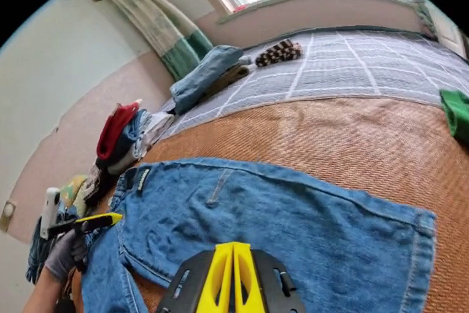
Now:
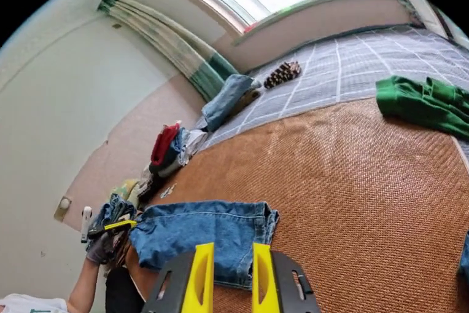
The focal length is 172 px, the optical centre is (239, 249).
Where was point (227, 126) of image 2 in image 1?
[202, 108]
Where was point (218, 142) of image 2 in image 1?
[188, 128]
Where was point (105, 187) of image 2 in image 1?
[52, 186]
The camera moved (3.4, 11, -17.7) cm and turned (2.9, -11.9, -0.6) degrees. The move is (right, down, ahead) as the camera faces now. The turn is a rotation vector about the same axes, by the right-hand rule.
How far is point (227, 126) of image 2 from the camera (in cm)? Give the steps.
In image 1: (202, 108)
Lens distortion: too large to triangulate
Estimated depth ~ 66.0 cm
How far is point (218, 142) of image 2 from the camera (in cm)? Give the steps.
In image 1: (188, 128)
Lens distortion: too large to triangulate
Estimated depth ~ 62.6 cm
